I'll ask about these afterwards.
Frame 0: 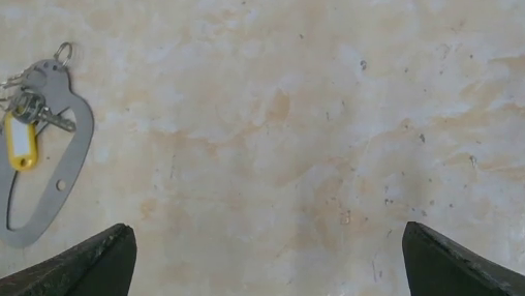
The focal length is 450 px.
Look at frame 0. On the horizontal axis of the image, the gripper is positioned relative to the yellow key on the right.
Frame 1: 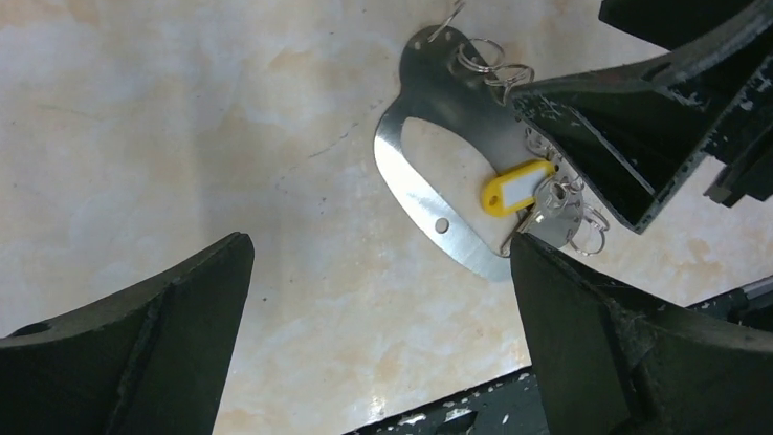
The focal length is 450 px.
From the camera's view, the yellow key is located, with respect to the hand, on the right.
